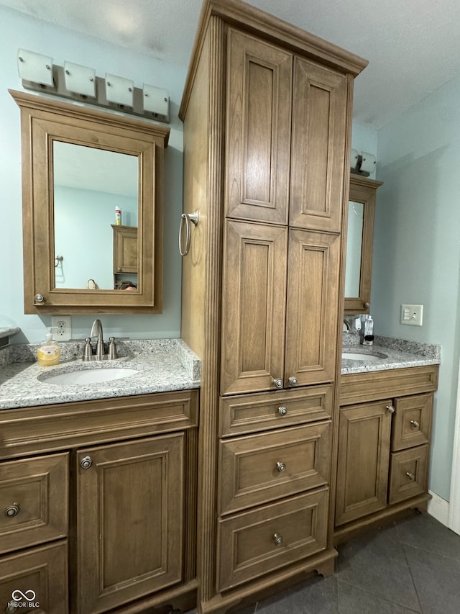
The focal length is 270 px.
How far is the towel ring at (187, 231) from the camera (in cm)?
123.6
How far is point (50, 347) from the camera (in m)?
1.264
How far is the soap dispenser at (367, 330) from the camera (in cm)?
203.1
